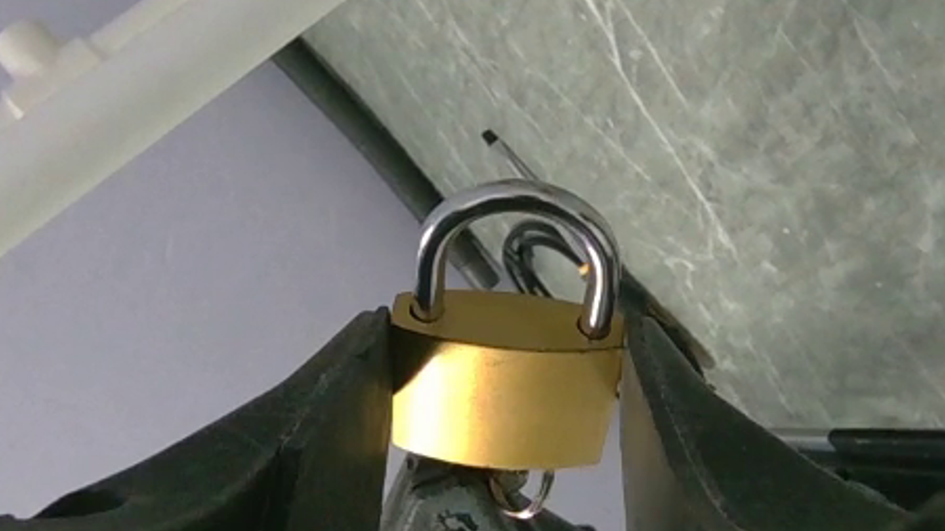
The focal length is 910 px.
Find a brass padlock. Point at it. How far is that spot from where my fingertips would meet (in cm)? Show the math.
Where the fingertips would meet: pixel (508, 331), depth: about 14.9 cm
Brass padlock: pixel (505, 357), depth: about 14.1 cm
Ahead = object depth - fingertip depth = 14.1 - 14.9 = -0.8 cm
Right of the fingertips: about 0.0 cm
Down from the fingertips: about 0.3 cm
Straight-line distance = sqrt(ahead^2 + right^2 + down^2) = sqrt((-0.8)^2 + 0.0^2 + 0.3^2) = 0.9 cm
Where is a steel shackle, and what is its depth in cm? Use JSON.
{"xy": [505, 198], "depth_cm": 14.1}
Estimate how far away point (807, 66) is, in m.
0.313
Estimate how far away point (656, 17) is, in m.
0.355
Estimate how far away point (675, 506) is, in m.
0.077
